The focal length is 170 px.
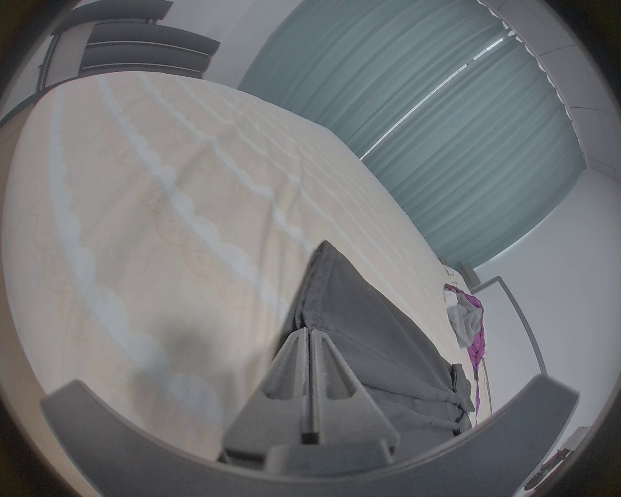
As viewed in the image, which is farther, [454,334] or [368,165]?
[368,165]

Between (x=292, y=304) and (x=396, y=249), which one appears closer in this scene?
(x=292, y=304)

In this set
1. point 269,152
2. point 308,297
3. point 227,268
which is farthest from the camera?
point 269,152

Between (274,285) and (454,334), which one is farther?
(454,334)

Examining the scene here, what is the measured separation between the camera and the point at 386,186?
1.434 m

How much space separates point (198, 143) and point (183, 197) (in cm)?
8.6

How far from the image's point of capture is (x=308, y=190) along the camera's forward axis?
0.237 meters

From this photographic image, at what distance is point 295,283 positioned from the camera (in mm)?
135

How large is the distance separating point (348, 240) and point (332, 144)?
2.235 feet

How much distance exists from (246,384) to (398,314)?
191mm

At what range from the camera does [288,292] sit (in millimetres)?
127

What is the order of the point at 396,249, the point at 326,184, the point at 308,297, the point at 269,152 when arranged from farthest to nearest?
the point at 396,249
the point at 326,184
the point at 269,152
the point at 308,297

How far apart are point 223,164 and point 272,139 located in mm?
163

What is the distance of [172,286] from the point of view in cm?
7.4

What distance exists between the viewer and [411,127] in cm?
109.2

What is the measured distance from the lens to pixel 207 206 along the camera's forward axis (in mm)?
115

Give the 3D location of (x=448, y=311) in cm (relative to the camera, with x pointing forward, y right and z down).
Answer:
(46.8, 49.4, 22.5)

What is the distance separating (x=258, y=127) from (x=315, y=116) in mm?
1513

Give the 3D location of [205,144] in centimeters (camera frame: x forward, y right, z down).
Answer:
(14.5, -11.2, -11.3)

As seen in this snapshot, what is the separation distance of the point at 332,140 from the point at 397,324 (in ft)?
3.092

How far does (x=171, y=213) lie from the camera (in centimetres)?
9.1

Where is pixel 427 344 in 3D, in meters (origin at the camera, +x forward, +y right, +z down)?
(0.200, 0.178, 0.145)

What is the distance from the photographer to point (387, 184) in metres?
1.422
